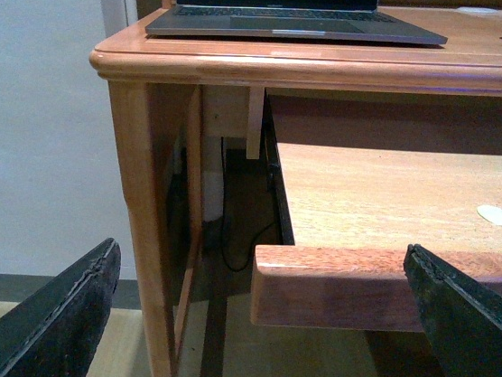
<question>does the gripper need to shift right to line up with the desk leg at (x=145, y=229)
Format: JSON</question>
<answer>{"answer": false}</answer>
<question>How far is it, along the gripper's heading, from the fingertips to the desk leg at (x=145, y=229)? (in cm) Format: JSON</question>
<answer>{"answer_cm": 25.8}</answer>
